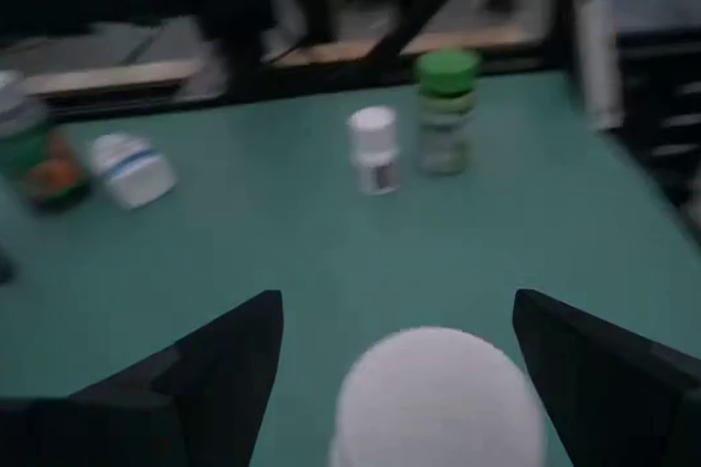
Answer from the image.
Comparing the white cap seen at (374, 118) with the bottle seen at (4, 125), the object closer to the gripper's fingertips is the white cap.
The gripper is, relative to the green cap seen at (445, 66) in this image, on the left.
